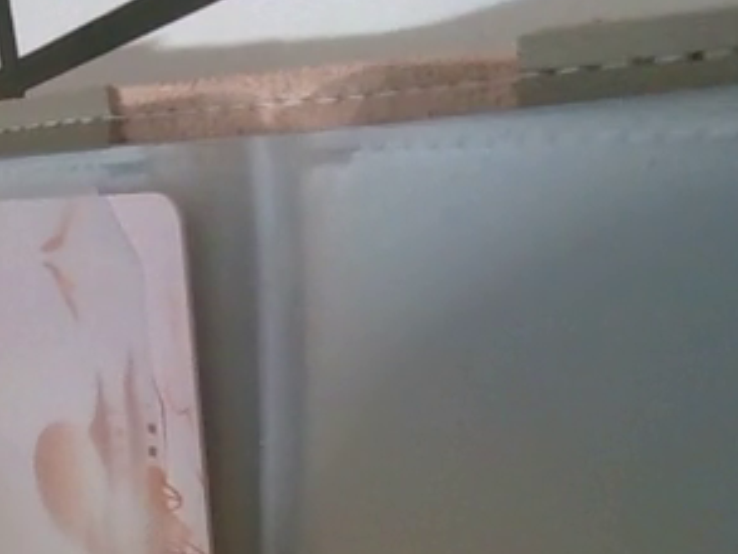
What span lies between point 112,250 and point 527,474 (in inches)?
1.62

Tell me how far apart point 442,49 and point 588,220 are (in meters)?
0.022

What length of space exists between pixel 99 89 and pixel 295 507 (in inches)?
2.00

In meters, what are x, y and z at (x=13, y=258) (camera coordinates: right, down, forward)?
(-0.035, -0.002, 0.096)

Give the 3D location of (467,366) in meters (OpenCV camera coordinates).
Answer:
(0.007, 0.007, 0.074)

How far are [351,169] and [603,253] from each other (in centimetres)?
2.1

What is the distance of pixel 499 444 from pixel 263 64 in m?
0.042

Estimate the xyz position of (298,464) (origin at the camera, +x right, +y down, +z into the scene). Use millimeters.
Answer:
(-6, 16, 84)

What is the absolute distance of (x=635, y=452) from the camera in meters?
0.067

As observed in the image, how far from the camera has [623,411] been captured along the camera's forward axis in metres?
0.067

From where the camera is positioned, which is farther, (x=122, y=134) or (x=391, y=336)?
(x=122, y=134)

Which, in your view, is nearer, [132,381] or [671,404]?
[671,404]

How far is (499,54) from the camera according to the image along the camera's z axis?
7.9 cm

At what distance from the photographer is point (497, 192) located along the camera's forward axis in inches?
2.80

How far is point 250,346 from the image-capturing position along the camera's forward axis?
3.33 inches

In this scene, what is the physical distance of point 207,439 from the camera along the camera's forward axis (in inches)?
3.45

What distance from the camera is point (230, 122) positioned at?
95 millimetres

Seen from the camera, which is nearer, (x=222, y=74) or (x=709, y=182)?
(x=709, y=182)

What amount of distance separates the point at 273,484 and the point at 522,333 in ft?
0.088

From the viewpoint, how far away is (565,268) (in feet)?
0.226

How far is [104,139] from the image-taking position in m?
0.104
